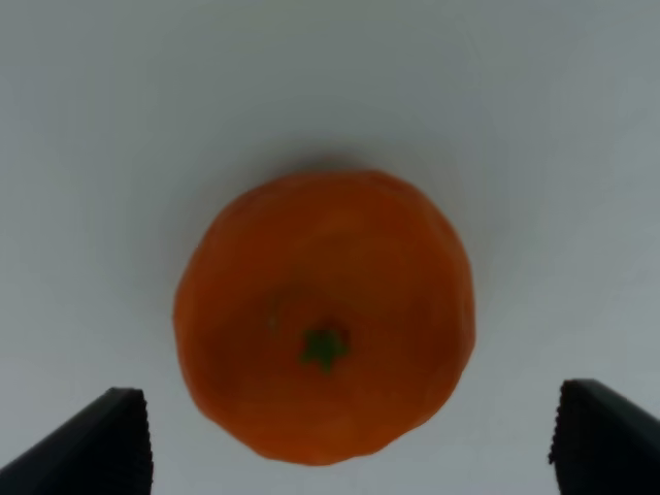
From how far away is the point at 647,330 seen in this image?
0.21 m

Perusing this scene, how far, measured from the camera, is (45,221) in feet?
0.64

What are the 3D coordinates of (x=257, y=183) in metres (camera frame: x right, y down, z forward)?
(-0.022, -0.019, 0.197)

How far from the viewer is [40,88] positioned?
7.38 inches

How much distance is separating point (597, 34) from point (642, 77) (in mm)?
20

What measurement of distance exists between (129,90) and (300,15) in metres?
0.06

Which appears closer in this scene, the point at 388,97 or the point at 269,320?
the point at 269,320

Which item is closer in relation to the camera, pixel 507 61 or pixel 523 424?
pixel 507 61

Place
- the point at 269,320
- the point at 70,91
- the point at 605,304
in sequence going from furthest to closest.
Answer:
the point at 605,304, the point at 70,91, the point at 269,320

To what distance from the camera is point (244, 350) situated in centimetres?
15.4

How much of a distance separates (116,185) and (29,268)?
0.04 meters

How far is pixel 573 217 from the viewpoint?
204 millimetres

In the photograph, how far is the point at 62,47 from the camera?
0.608 feet

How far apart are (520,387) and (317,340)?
0.308 feet

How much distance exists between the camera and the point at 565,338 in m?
0.21

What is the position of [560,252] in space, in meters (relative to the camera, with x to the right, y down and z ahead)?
(0.076, 0.003, 0.206)

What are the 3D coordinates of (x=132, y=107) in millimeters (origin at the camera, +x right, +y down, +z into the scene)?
(-59, -41, 190)

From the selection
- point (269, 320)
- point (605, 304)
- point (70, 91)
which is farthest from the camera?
point (605, 304)

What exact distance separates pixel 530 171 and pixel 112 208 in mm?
132

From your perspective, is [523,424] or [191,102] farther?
[523,424]

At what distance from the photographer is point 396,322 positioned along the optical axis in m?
0.15

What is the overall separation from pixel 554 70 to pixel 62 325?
0.17m

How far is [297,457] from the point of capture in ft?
0.53
